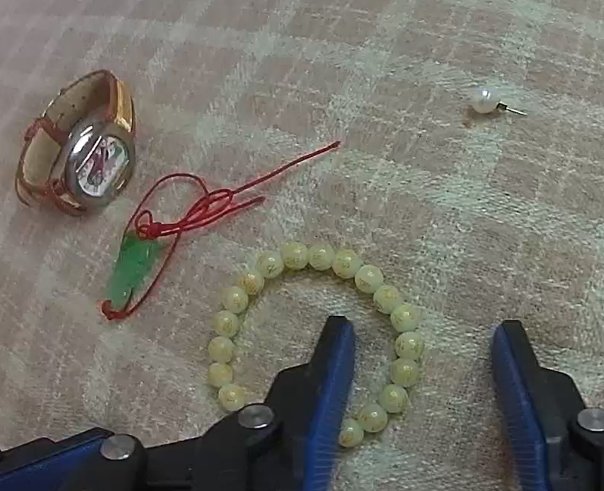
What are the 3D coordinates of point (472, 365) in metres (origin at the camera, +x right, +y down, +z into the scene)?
(0.043, 0.032, 0.113)

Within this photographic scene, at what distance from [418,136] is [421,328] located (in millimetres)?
59

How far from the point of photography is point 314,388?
0.302 feet

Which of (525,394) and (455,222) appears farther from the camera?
(455,222)

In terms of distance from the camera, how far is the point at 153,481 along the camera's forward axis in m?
0.073

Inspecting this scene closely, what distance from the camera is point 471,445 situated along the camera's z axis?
0.107 meters

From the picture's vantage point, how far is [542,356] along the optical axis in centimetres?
10.7

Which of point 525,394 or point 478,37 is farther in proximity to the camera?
point 478,37

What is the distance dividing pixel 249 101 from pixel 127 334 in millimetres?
91

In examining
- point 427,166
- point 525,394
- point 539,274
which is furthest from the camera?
point 427,166

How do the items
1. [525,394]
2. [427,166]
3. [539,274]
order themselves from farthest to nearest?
[427,166] > [539,274] > [525,394]

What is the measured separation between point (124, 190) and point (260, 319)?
7.7cm

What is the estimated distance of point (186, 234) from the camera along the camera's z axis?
0.501ft

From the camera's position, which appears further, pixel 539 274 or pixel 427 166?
pixel 427 166

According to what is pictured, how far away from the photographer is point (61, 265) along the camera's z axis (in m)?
0.168

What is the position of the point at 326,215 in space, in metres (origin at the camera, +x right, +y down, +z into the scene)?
(0.007, -0.009, 0.139)

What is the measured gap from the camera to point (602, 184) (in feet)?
0.377

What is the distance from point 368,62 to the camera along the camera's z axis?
0.501 ft

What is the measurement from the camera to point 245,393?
0.423ft

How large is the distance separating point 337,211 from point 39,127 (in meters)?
0.140

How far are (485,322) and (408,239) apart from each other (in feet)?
0.105

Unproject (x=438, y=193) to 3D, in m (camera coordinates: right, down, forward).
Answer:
(0.039, -0.015, 0.130)

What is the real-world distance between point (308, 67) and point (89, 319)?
0.120m
